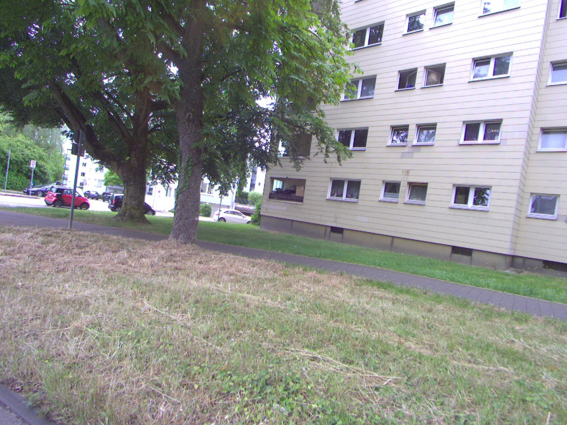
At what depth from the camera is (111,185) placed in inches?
2473

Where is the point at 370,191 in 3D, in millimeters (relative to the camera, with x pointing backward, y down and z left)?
(-17966, -1040, -4402)

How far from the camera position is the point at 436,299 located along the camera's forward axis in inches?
251

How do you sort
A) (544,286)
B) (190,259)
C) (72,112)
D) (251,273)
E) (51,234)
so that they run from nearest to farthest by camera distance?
(251,273)
(190,259)
(51,234)
(544,286)
(72,112)

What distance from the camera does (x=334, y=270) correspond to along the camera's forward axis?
28.4 feet

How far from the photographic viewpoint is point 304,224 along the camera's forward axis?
67.1 feet

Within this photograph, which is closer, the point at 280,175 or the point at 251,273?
the point at 251,273

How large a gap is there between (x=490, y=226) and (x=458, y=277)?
571 cm

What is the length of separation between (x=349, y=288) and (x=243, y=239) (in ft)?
29.9

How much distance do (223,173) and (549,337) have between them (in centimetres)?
1716

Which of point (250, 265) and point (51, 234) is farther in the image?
point (51, 234)

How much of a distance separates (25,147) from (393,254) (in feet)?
142

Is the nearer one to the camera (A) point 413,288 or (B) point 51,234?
(A) point 413,288

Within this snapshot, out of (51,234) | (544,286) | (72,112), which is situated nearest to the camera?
(51,234)

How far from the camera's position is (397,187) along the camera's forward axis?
17681mm

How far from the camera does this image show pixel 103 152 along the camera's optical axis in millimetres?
14549

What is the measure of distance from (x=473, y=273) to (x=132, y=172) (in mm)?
13851

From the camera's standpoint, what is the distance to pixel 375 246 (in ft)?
57.6

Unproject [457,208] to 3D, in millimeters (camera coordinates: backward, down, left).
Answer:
(-15335, -164, -7410)

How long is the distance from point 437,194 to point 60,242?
14542 millimetres

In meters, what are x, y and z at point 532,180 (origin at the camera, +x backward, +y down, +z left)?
(-15.07, -1.28, -10.28)

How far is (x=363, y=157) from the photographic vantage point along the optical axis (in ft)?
60.3

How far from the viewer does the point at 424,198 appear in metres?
16.5
